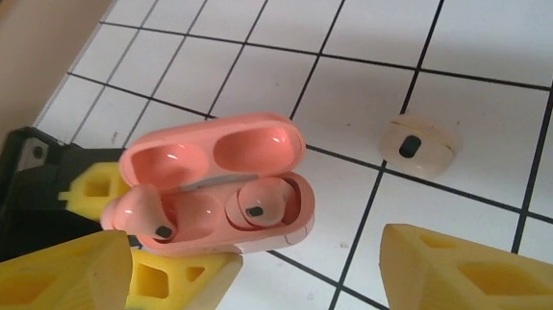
Prompt: how far apart the pink charging case at (269, 234) and the pale beige bud at (418, 146)
Response: My estimate is 0.21 meters.

Prompt: To grasp the pale beige bud, what opening width is needed?
Response: Close to 0.05 meters.

Prompt: Say which is more distant from the camera: the pale beige bud or the pink charging case.
Response: The farther one is the pale beige bud.

